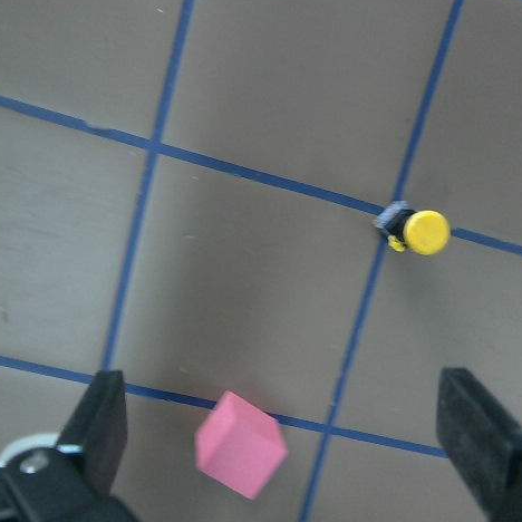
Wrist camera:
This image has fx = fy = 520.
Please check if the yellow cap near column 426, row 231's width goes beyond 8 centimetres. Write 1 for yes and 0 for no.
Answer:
0
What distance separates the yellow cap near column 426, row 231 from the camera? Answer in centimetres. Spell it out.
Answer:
Forty-four centimetres.
